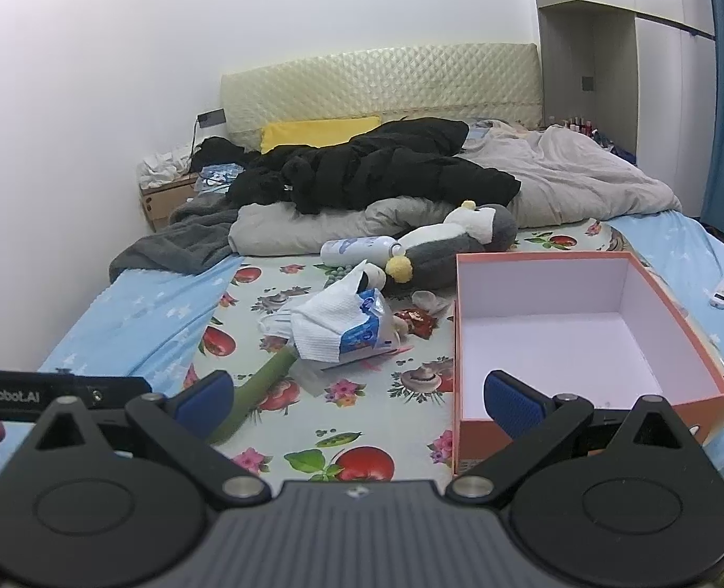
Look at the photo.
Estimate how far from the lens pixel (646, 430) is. Its depth is about 0.071 m.
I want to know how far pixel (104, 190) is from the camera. 1.523 m, roughly.
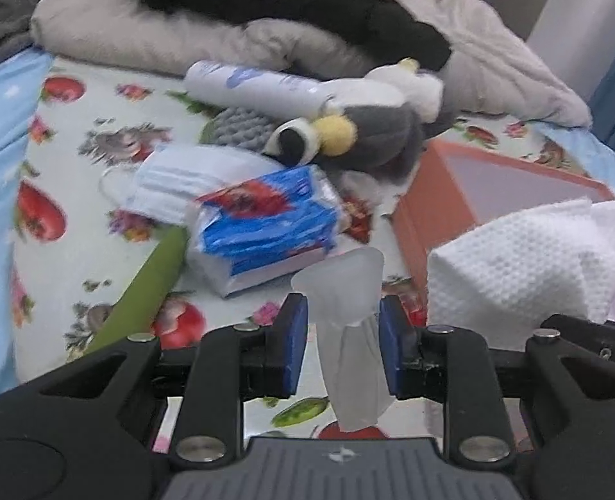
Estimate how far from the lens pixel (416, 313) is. Its depth is about 0.497 m.
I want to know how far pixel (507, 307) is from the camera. 0.197 m, roughly.
